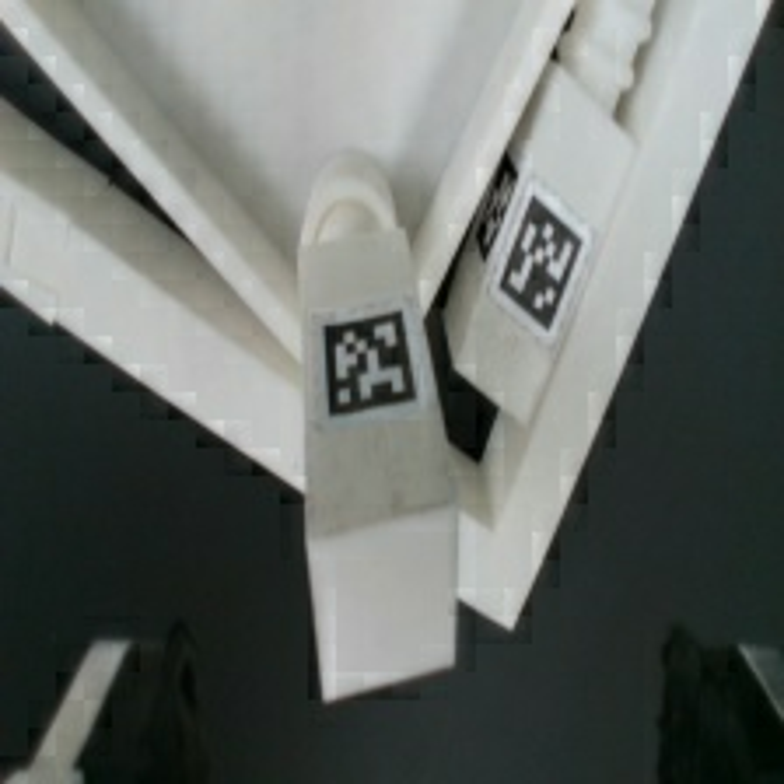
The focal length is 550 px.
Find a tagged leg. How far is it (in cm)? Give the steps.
Pixel: (379, 439)
Edge pixels: (306, 429), (442, 426)
Size in the image = √((442 - 306)² + (429 - 426)²) = 136 px
Physical size ≈ 3.0 cm
Distance from the camera = focal length × physical size / size in the image = 550 × 3.0 / 136 = 12.1 cm
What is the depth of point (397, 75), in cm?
18.7
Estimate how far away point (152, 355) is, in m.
0.18
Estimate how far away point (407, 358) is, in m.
0.13
